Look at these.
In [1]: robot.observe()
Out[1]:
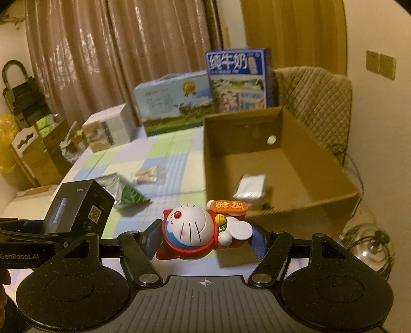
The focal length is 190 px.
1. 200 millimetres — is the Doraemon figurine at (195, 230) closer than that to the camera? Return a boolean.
true
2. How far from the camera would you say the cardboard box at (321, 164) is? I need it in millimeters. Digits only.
299
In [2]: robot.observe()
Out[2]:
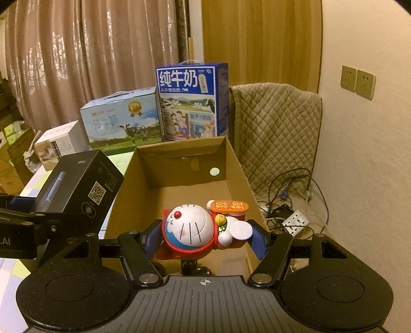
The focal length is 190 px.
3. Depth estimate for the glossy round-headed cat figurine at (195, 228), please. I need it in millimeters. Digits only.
116
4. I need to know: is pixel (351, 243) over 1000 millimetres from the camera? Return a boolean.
false
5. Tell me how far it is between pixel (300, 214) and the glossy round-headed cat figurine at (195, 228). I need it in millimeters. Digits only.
681
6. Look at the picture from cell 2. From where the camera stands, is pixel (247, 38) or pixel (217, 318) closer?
pixel (217, 318)
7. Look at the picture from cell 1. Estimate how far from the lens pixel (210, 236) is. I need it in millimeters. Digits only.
117
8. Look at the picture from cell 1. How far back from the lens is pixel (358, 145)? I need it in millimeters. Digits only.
685
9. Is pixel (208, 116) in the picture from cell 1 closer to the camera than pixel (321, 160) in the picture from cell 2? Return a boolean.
true
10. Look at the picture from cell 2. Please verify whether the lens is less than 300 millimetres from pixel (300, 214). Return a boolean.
false
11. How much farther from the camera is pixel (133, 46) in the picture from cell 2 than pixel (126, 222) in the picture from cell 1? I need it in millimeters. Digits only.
732
